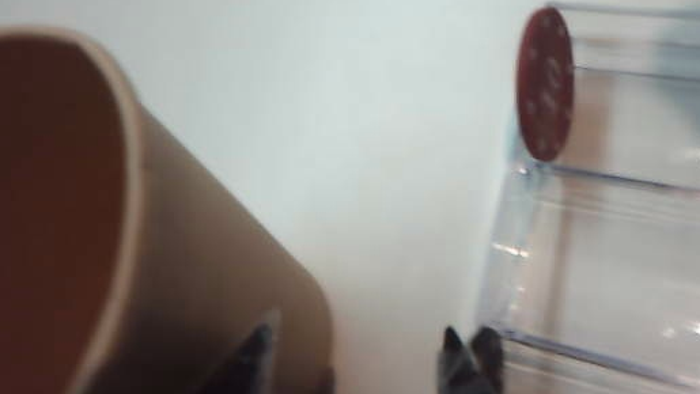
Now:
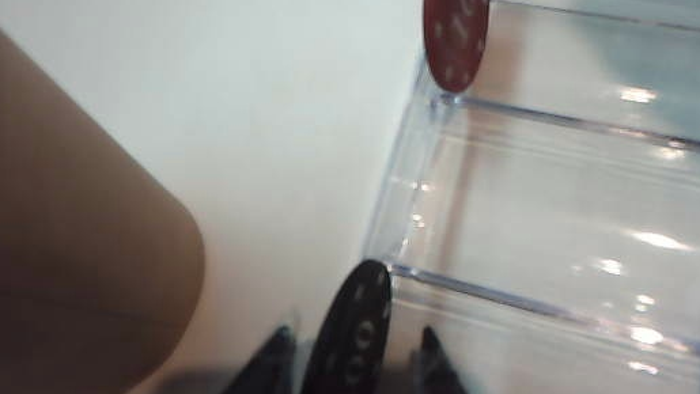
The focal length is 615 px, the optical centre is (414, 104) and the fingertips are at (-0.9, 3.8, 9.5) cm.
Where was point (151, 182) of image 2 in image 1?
[285, 254]
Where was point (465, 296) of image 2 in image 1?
[573, 360]
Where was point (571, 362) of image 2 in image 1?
out of view
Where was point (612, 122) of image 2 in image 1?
out of view
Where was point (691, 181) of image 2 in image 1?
out of view
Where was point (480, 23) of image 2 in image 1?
[567, 93]
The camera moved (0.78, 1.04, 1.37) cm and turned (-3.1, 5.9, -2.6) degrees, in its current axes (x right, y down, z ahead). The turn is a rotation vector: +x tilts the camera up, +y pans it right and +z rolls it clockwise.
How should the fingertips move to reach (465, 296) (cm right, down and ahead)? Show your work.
In image 1: (573, 360)
Lens distortion: small
Without the rotation = (573, 360) rotated by (3.1, -5.9, 2.6) degrees = (494, 322)
Disparity in x = 494 − 465 = 29 px
Pixels from centre = 494 − 414 = 80 px
Depth = (focal length × move right − pixels from centre × move ahead) ÷ disparity = (615 × 0.78 − 80 × 1.37) ÷ 29 = (479.7 − 109.6) ÷ 29 = 370.1 ÷ 29 = 12.8 cm
Right of the camera = (x − centre x) × depth ÷ focal length = (465 − 414) × 12.8 ÷ 615 = 1.1 cm
Down from the camera = (y − centre y) × depth ÷ focal length = (296 − 104) × 12.8 ÷ 615 = 4.0 cm
Offset = (right, down, depth) − fingertips = (1.1, 4.0, 12.8) − (-0.9, 3.8, 9.5) = (2.0, 0.2, 3.3) cm
Between the fingers? no
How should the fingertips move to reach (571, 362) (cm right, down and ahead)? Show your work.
In image 1: out of view, so can't triangulate
Depth ≈ 12.7 cm
Right of the camera = (x − centre x) × depth ÷ focal length = (571 − 414) × 12.7 ÷ 615 = 3.2 cm
Down from the camera = (y − centre y) × depth ÷ focal length = (362 − 104) × 12.7 ÷ 615 = 5.3 cm
Offset = (right, down, depth) − fingertips = (3.2, 5.3, 12.7) − (-0.9, 3.8, 9.5) = (4.1, 1.5, 3.2) cm
Between the fingers? no
